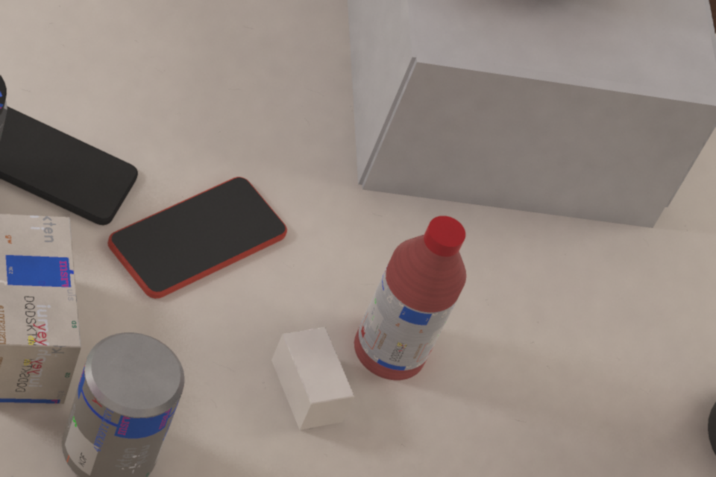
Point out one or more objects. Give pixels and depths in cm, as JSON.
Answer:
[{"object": "box", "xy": [312, 378], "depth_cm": 183.6}, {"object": "bottle", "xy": [412, 301], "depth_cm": 182.3}]

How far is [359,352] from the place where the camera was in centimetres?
190.3

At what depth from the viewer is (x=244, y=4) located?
2115 millimetres

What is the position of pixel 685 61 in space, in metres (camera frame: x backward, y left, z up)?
(-1.975, -0.276, 0.149)

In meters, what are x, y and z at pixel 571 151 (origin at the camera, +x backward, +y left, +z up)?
(-1.991, -0.181, 0.074)

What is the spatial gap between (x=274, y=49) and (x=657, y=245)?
15.05 inches

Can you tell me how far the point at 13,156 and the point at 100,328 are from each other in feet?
0.57

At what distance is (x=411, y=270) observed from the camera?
1.81 metres

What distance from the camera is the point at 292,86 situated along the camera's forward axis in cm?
207.1

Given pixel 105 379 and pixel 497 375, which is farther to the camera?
pixel 497 375

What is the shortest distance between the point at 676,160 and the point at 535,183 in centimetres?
12.2

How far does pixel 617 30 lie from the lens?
197.6 centimetres

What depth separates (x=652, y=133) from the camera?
1.98 metres

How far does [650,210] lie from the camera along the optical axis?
6.762 ft

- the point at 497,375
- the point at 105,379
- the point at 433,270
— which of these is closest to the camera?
the point at 105,379

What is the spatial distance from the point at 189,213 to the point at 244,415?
0.637ft

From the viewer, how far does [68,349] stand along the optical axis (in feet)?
5.73
